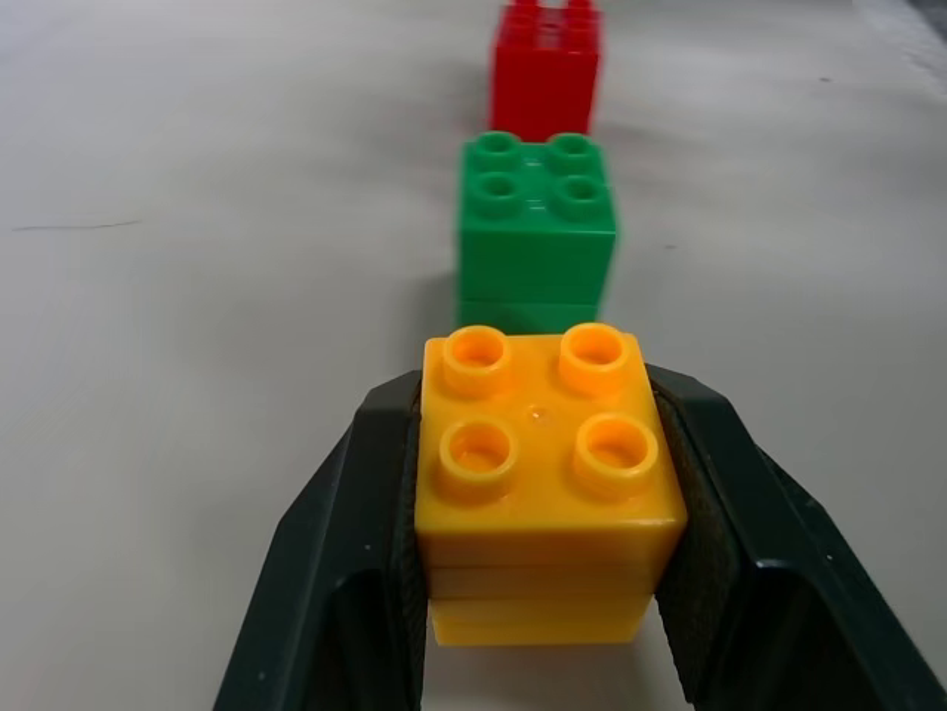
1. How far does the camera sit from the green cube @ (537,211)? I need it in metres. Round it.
0.11 m.
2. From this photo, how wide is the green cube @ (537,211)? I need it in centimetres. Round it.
3 cm.
